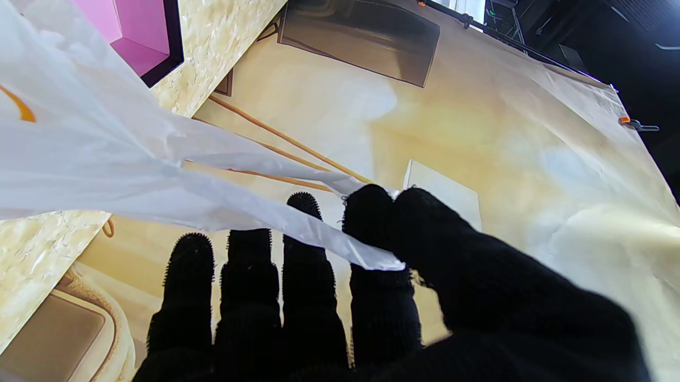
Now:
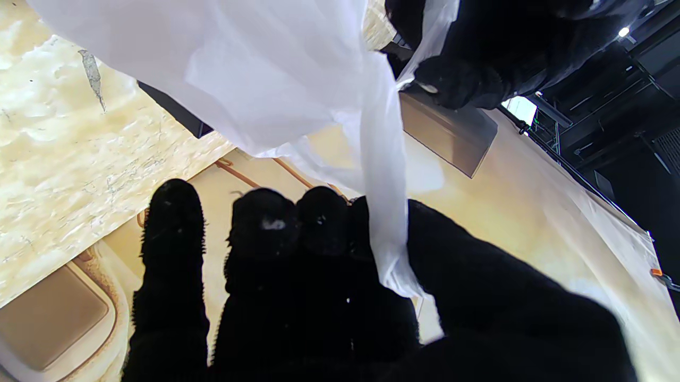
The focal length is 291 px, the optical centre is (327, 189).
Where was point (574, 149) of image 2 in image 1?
[535, 30]
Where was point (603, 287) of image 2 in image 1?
[573, 149]
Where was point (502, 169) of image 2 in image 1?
[452, 69]
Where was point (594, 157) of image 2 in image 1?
[556, 31]
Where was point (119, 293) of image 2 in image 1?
[110, 301]
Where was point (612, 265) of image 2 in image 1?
[579, 126]
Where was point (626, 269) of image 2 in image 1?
[593, 127]
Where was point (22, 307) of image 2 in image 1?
[24, 343]
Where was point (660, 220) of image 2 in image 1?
[631, 73]
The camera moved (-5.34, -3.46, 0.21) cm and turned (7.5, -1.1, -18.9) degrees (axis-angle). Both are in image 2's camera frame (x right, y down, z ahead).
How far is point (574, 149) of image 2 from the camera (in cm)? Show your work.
Same point in image 1: (535, 30)
Lens distortion: small
With the camera's turn undone = (535, 30) rotated by (-7.5, 1.1, 18.9) degrees = (567, 146)
Shift in x = 567 - 574 = -7 px, too small to triangulate
Depth ≈ 248.3 cm
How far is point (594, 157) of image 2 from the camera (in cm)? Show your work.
Same point in image 1: (556, 31)
Lens distortion: small
With the camera's turn undone = (556, 31) rotated by (-7.5, 1.1, 18.9) degrees = (587, 154)
Shift in x = 587 - 594 = -7 px, too small to triangulate
Depth ≈ 226.7 cm
